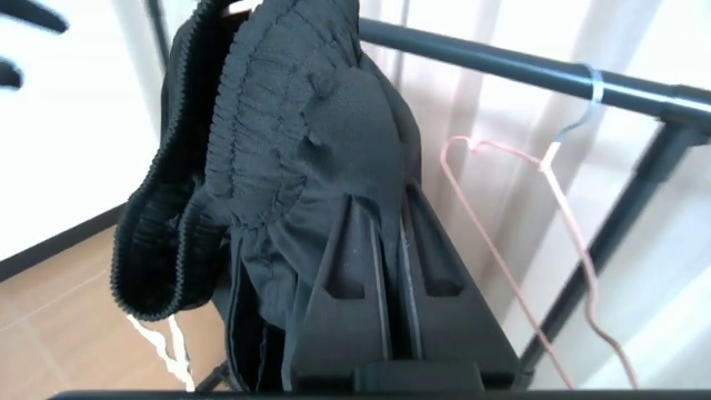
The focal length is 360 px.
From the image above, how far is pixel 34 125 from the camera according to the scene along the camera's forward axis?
1.32 m

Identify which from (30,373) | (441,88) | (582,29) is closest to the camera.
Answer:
(582,29)

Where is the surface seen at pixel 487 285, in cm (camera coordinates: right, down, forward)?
(37.4, 23.8, 100.2)

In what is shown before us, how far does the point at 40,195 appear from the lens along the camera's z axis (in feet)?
4.72

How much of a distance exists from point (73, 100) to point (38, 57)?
18.6 cm

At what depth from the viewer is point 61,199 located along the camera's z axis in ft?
4.95

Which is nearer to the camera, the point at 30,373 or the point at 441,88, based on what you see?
the point at 441,88

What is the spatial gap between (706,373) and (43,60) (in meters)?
2.10

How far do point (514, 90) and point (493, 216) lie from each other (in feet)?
1.04

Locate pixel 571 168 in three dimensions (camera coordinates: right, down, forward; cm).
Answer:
(43.1, -6.5, 70.1)

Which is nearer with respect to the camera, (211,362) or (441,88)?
(441,88)

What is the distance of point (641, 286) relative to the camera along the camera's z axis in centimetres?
72.1

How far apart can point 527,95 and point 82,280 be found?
1.85m

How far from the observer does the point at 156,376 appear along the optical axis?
124.3cm

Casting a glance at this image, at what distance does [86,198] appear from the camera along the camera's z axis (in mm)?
1592

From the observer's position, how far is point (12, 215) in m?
1.39

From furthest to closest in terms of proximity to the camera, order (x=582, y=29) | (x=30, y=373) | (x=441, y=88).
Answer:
(x=30, y=373), (x=441, y=88), (x=582, y=29)

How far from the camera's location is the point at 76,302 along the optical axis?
1.45 meters

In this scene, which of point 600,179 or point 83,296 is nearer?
point 600,179

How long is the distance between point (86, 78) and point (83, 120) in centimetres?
17.5

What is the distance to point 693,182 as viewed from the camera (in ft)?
1.89

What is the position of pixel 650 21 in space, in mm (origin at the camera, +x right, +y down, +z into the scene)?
(416, -253, 491)

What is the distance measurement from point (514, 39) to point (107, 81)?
1.57m
